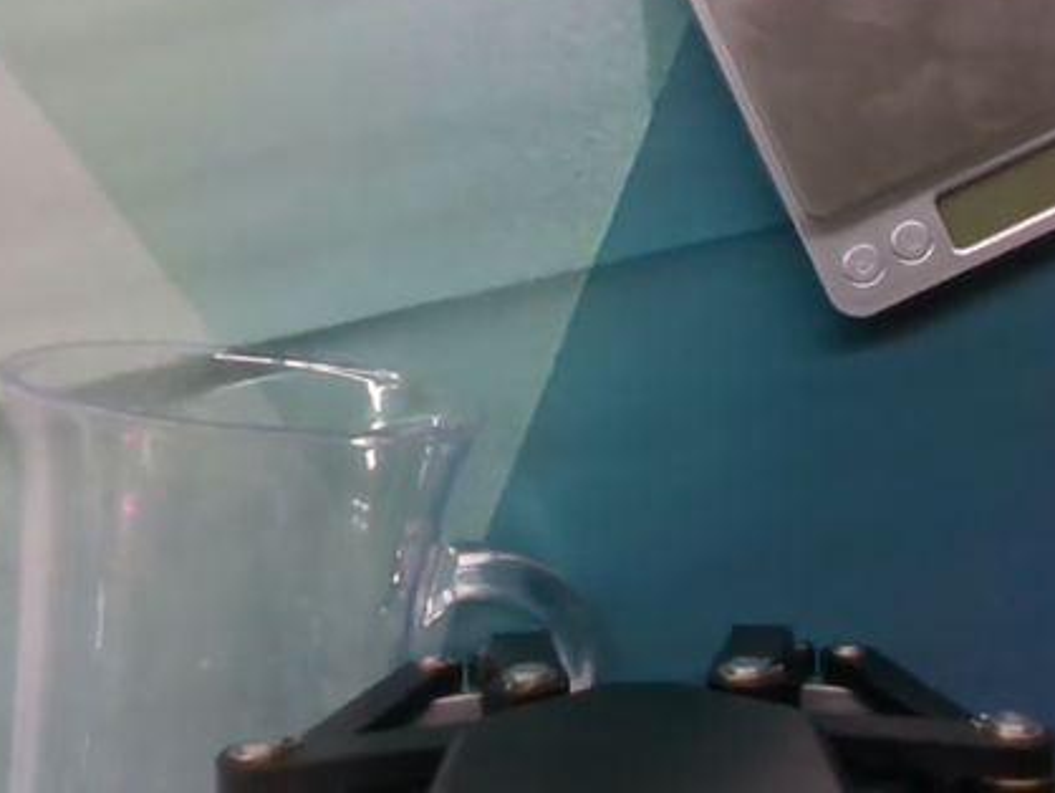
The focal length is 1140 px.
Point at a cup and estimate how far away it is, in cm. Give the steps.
Pixel: (243, 569)
Opposite edges: (24, 571), (514, 556)
Apparent size = sqrt((514 - 24)^2 + (571 - 556)^2) = 490 px
Actual size: about 11.5 cm
Depth = focal length * actual size / apparent size = 1140 * 11.5 / 490 = 26.8 cm
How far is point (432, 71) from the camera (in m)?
0.27
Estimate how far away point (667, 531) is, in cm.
27.4
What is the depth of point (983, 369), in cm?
27.6
